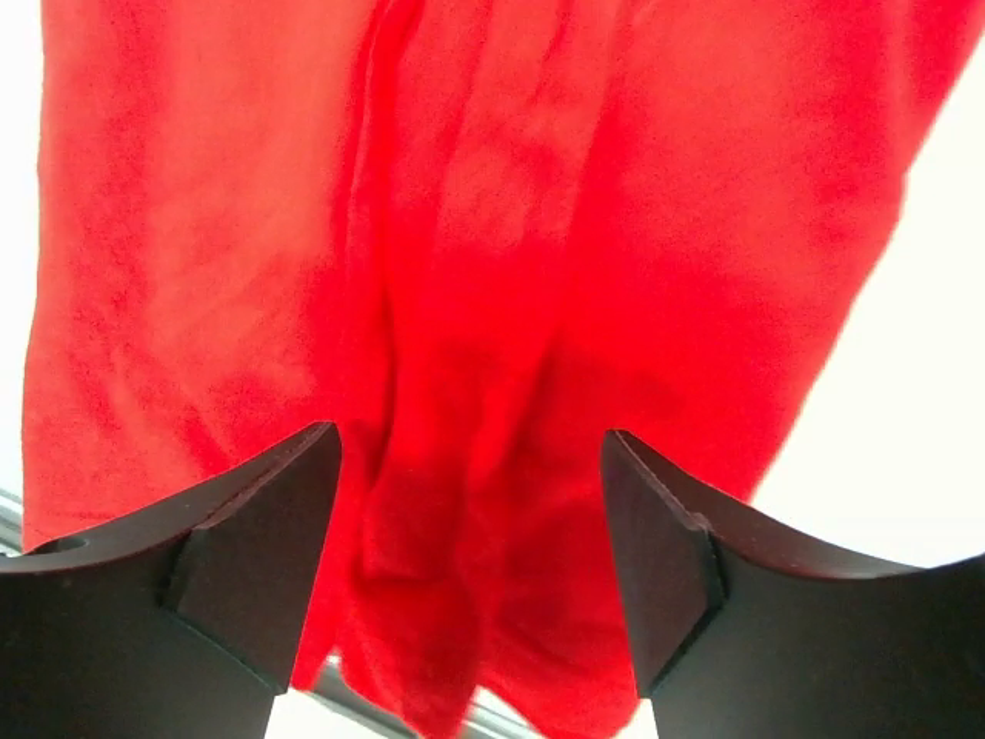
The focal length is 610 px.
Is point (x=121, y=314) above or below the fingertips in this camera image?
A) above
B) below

A) above

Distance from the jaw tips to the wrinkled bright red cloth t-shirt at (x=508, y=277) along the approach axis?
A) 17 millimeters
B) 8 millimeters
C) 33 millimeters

C) 33 millimeters

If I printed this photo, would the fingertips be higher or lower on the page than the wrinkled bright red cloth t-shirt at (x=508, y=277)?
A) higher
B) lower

B) lower

